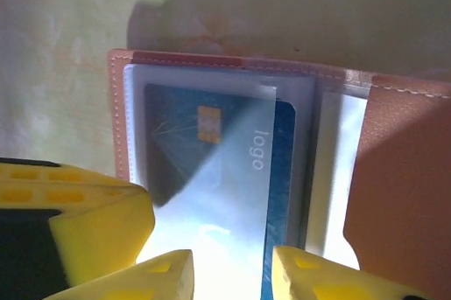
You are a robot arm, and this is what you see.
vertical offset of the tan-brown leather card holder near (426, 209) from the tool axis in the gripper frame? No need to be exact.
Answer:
2cm up
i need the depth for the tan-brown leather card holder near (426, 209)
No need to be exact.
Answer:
8cm
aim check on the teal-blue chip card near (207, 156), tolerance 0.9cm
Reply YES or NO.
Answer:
NO
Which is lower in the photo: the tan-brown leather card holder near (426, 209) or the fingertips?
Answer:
the fingertips
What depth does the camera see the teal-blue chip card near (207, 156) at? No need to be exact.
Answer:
11cm
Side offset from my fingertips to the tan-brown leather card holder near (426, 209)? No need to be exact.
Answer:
5cm to the right
